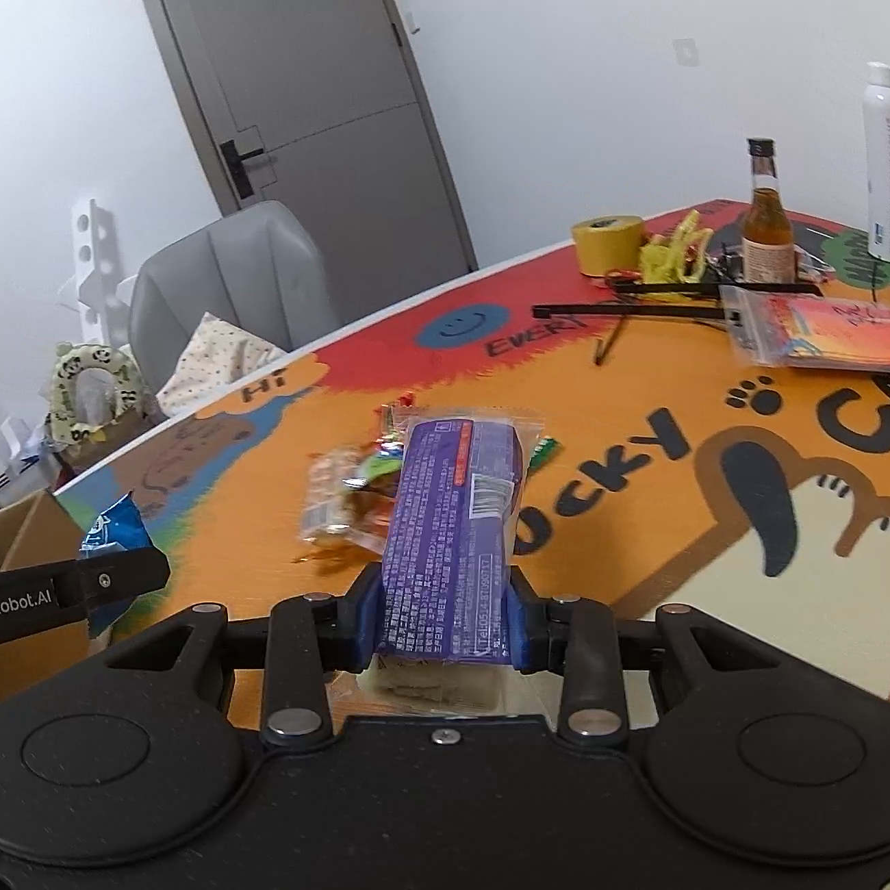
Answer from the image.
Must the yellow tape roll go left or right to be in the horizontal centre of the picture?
Left
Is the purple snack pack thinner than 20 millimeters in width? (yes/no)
No
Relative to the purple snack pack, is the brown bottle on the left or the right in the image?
Right
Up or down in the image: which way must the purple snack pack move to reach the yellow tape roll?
Up
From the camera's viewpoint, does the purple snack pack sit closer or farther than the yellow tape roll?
Closer
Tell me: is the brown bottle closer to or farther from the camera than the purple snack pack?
Farther
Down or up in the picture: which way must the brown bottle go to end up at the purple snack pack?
Down
